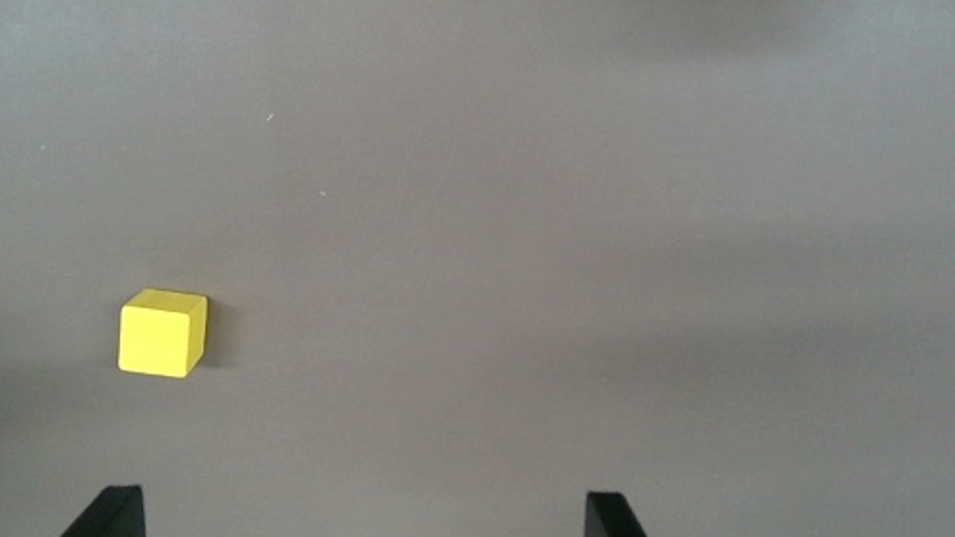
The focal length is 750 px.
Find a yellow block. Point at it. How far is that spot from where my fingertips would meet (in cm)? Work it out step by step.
Where the fingertips would meet: pixel (372, 510), depth ≈ 16.4 cm
Yellow block: pixel (159, 322), depth ≈ 53.5 cm
Forward = object depth − fingertip depth = 53.5 − 16.4 = 37.1 cm
Right of the fingertips ≈ -17.6 cm
Down from the fingertips ≈ 0.1 cm
Total distance = √(forward² + right² + down²) = √(37.1² + (-17.6)² + 0.1²) = 41.1 cm
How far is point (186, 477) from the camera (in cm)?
61.2
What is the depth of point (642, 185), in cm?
56.6
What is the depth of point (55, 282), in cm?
57.9
